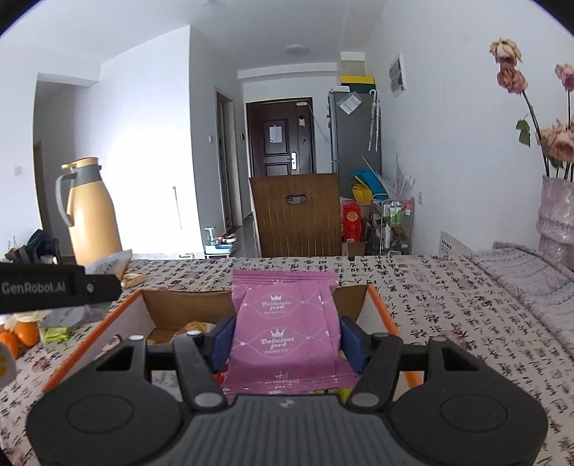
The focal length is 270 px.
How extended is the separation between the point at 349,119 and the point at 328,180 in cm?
195.0

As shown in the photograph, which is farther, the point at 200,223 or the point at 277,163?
the point at 277,163

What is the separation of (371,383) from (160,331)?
0.377m

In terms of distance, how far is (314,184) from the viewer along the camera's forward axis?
1153mm

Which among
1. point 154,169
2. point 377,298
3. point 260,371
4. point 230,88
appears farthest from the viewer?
point 230,88

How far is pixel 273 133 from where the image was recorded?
4.365m

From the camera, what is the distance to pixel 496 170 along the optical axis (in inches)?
30.86

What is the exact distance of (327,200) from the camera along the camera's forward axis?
1156mm

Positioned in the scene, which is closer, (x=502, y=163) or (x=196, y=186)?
(x=502, y=163)

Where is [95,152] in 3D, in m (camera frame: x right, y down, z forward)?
(-2.423, -1.336, 2.508)

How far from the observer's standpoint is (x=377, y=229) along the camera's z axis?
2059 millimetres

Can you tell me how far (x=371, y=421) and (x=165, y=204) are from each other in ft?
9.883

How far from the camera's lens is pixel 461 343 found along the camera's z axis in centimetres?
29.1

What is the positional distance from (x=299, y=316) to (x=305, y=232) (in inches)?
41.09

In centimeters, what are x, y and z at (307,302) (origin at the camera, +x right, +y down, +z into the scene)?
(1.1, 2.3, 14.2)

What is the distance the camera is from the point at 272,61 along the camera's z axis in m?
3.405

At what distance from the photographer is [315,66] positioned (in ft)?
11.602

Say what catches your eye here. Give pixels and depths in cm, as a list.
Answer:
- pink snack packet (287, 333): 12.3 cm
- open cardboard box (187, 303): 35.1 cm
